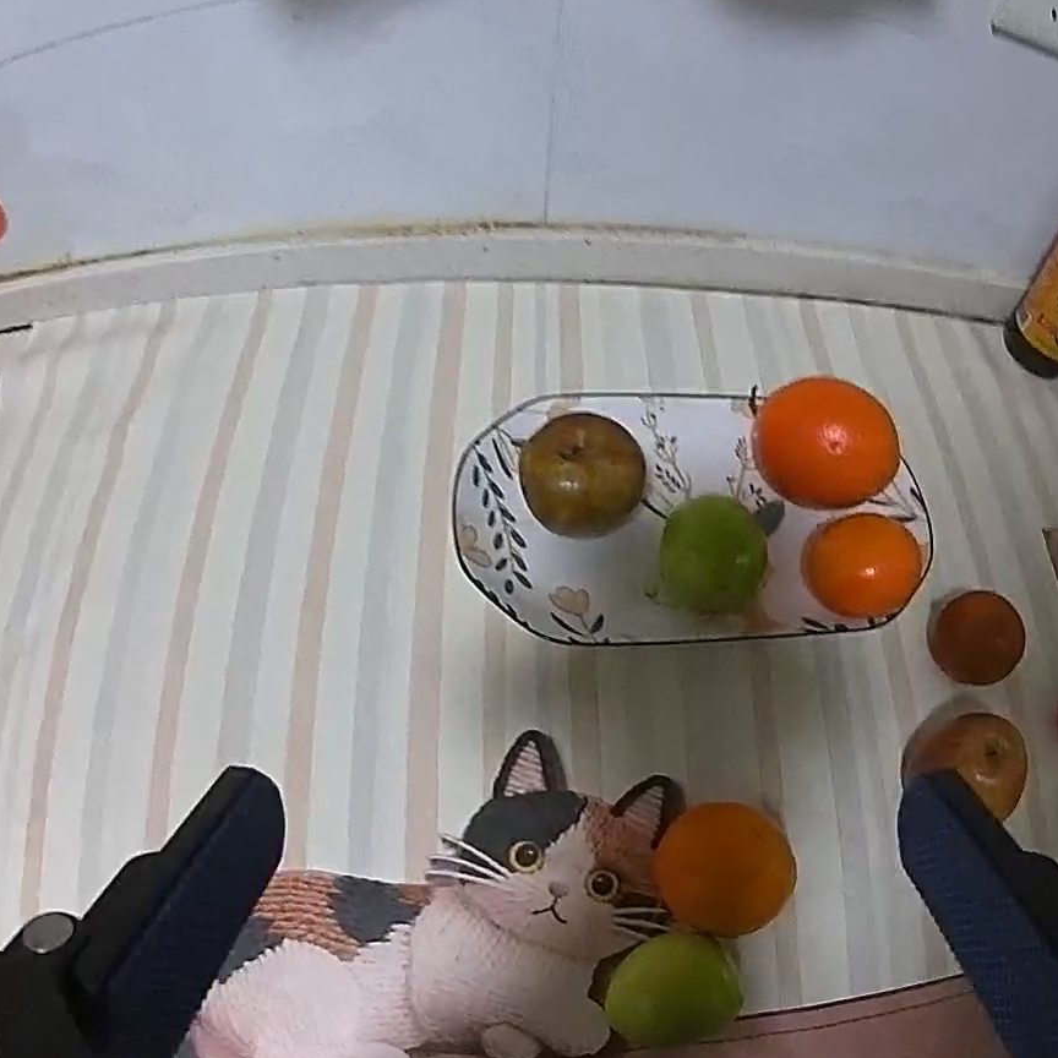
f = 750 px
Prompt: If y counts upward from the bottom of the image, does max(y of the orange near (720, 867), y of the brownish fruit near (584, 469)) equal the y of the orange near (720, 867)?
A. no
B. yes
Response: A

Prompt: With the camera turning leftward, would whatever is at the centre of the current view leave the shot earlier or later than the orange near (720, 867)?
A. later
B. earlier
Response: A

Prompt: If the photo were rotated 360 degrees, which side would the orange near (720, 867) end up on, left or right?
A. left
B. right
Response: B

